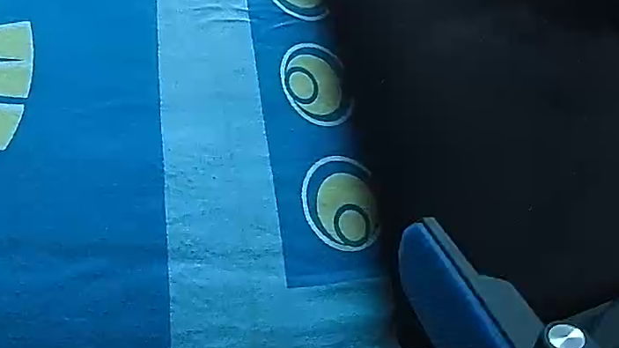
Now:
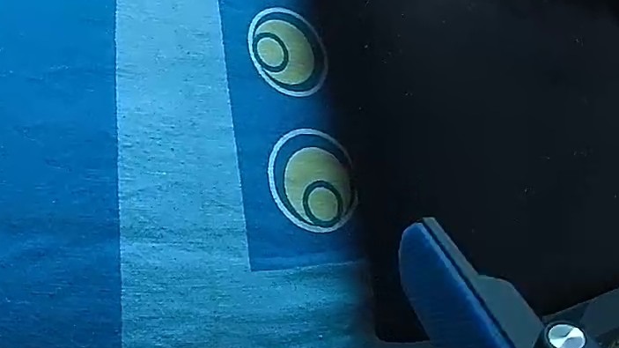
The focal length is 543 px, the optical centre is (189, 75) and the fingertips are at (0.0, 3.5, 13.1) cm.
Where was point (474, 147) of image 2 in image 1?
[490, 169]
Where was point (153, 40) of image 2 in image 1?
[192, 76]
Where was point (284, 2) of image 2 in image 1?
[313, 37]
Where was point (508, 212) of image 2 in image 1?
[523, 229]
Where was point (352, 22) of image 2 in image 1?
[371, 56]
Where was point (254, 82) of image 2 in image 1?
[287, 114]
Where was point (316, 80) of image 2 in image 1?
[344, 111]
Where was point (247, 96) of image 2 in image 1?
[281, 127]
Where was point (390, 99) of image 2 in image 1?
[412, 127]
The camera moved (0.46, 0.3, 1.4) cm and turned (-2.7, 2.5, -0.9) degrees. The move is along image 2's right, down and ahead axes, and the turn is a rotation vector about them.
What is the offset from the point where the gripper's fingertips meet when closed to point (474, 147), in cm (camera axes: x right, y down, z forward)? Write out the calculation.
In image 1: (490, 169)
Lens distortion: too large to triangulate
Depth by eye ≈ 16.7 cm
Right of the camera ≈ 9.8 cm
Down from the camera ≈ 2.5 cm
Offset = (right, down, depth) - fingertips = (9.8, 2.5, 16.7) - (0.0, 3.5, 13.1) = (9.8, -1.0, 3.6) cm
Would the fingertips close on that exact spot? no
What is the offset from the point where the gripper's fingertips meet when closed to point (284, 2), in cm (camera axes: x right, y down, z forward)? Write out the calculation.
In image 1: (313, 37)
Lens distortion: too large to triangulate
Depth by eye ≈ 19.9 cm
Right of the camera = (x - centre x) × depth / focal length = (284 - 189) × 19.9 / 543 = 3.5 cm
Down from the camera = (y - centre y) × depth / focal length = (2 - 75) × 19.9 / 543 = -2.7 cm
Offset = (right, down, depth) - fingertips = (3.5, -2.7, 19.9) - (0.0, 3.5, 13.1) = (3.5, -6.2, 6.8) cm
Would the fingertips close on that exact spot? no
